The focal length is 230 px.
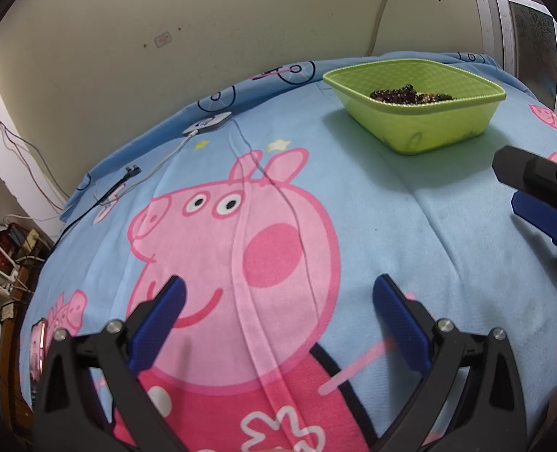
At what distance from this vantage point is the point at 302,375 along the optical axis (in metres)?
0.093

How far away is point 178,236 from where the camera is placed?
19.1 cm

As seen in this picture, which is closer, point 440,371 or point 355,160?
point 440,371

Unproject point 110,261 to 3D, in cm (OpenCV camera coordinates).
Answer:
(-19.1, 4.2, 20.4)

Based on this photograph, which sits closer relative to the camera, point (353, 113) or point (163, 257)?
point (163, 257)

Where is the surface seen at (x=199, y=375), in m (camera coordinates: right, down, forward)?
(-0.046, 0.087, 0.106)

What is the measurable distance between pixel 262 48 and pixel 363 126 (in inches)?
10.56

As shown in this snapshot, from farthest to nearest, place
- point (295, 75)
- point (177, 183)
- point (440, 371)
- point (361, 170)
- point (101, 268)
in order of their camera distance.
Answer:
point (295, 75) > point (177, 183) > point (101, 268) > point (361, 170) > point (440, 371)

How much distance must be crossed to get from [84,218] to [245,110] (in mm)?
386

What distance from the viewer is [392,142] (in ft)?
0.530

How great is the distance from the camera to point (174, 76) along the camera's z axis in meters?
0.334

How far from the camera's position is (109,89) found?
314mm

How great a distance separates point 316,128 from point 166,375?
0.887 ft

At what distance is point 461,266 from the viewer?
94mm

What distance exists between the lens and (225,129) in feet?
1.093

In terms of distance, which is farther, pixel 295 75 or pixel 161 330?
pixel 295 75

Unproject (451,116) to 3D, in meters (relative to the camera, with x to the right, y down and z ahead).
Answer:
(0.135, -0.083, 0.122)

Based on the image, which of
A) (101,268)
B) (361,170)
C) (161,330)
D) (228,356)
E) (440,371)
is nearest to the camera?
(440,371)

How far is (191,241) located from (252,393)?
0.130 metres

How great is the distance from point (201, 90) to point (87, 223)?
33.6 centimetres

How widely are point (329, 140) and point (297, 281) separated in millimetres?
151

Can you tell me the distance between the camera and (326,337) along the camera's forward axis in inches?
4.03

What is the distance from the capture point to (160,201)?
24.5cm
